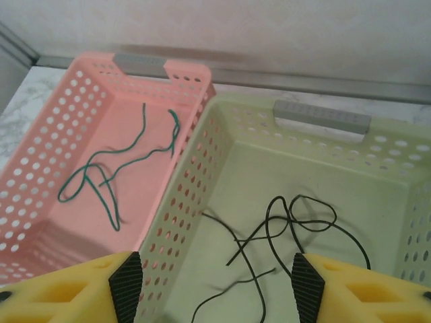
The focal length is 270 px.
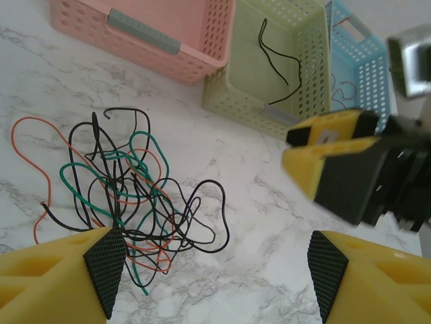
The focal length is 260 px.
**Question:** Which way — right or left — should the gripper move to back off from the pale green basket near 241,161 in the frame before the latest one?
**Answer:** Left

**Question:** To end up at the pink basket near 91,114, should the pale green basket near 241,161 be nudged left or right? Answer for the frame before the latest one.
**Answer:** Left

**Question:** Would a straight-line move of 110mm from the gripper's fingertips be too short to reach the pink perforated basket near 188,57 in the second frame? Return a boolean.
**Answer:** True

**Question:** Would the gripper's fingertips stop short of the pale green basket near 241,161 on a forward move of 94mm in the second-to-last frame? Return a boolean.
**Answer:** True

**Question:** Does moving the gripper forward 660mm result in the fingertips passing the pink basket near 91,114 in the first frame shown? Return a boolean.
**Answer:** True

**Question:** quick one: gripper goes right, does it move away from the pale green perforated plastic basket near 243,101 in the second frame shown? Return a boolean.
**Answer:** False

